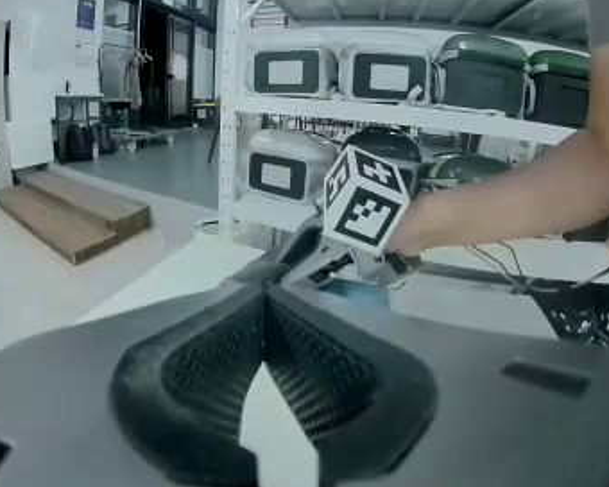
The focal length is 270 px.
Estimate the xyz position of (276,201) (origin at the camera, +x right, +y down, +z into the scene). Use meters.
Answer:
(-0.097, -0.147, 0.958)

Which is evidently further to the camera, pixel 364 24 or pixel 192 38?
pixel 192 38

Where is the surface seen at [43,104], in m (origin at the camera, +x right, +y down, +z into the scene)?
(-2.837, -1.315, 1.851)

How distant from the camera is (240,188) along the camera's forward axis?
981 millimetres

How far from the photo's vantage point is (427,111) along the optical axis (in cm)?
61.9

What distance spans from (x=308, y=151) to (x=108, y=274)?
140.7 cm

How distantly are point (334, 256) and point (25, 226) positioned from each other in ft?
8.091

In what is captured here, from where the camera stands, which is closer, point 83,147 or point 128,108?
point 83,147

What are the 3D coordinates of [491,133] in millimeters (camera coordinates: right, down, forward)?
(486, -244, 594)

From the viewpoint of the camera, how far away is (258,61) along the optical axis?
746mm

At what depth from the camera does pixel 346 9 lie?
0.842 meters

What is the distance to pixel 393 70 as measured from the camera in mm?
694

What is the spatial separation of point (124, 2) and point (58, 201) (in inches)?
150.28

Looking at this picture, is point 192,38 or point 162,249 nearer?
point 162,249

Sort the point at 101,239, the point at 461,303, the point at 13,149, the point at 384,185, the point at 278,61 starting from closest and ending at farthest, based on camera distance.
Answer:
the point at 384,185
the point at 461,303
the point at 278,61
the point at 101,239
the point at 13,149

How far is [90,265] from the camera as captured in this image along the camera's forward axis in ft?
4.715

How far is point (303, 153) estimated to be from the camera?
0.857 m

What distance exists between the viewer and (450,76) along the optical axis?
26.17 inches

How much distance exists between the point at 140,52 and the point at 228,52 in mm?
4248

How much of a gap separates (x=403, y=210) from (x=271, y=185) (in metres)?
0.742

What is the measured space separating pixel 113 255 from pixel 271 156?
1.397m

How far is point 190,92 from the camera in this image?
16.188 ft

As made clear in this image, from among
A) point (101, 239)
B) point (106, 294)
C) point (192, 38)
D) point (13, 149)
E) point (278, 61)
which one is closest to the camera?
point (278, 61)
